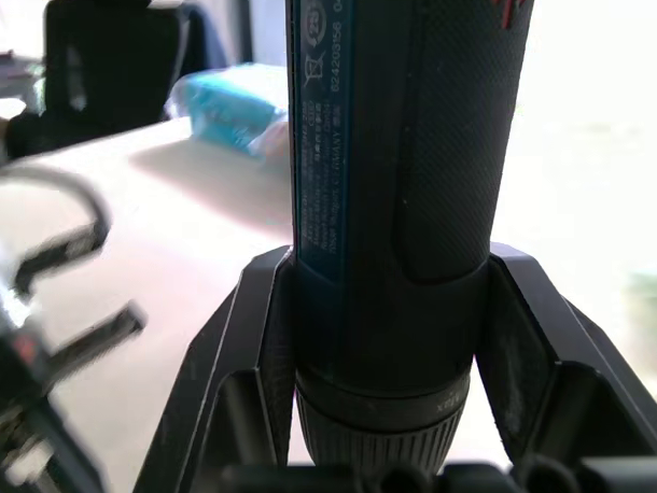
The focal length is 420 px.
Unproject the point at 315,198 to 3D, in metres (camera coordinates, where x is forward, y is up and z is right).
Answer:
(0.066, 0.007, -0.002)

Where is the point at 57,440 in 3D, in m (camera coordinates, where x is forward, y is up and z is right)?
(0.148, -0.068, -0.095)

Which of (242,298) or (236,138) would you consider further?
(236,138)

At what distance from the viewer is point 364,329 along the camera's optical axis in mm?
70

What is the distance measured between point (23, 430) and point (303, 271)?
13.6 cm

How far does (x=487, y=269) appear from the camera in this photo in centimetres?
7.4

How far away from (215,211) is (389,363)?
1.364 ft

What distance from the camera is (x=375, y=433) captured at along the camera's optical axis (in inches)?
3.10

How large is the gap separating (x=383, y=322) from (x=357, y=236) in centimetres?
1.6

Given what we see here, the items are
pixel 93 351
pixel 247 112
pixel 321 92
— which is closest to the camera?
pixel 321 92

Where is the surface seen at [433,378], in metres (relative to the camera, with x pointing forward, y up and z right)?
(0.075, -0.023, 0.019)

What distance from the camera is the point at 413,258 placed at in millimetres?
64

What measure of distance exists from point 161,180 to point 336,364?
0.508 metres

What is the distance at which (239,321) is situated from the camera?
0.067 m

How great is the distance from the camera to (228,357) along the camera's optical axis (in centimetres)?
6.1

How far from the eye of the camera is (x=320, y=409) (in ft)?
0.271

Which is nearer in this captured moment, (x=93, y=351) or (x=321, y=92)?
(x=321, y=92)

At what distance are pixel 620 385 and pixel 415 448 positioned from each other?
1.54 inches

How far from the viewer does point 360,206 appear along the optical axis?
61mm

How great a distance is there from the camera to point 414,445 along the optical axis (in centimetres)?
8.1

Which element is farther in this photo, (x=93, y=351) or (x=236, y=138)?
(x=236, y=138)

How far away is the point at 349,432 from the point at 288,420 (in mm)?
14

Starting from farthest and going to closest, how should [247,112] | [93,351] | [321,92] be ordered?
[247,112]
[93,351]
[321,92]
